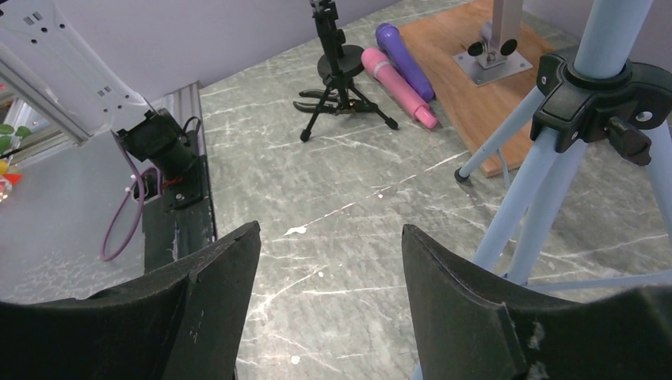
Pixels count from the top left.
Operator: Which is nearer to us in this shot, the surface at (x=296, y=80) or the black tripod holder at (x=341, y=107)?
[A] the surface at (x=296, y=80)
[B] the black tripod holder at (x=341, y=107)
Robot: B
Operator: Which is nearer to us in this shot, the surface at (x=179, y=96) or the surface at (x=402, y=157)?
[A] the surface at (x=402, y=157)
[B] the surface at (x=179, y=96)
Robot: A
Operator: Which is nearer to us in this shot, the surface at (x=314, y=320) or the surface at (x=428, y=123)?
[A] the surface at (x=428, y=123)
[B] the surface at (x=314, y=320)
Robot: B
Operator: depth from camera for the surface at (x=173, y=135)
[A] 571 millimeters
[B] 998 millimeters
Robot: A
